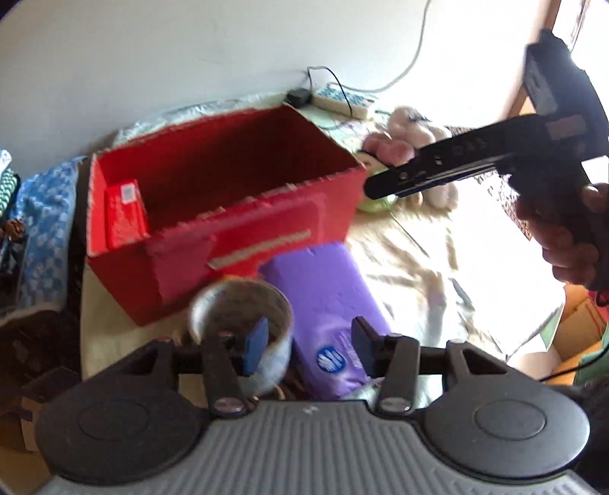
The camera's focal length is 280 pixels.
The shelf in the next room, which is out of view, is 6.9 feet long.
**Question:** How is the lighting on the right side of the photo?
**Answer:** Very bright, partly washed out

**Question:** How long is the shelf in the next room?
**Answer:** 6.9 feet

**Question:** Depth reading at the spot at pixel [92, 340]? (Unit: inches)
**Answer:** 9.9

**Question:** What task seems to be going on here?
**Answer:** Possibly putting items into a box

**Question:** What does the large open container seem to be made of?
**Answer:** It seems to be made of cardboard.

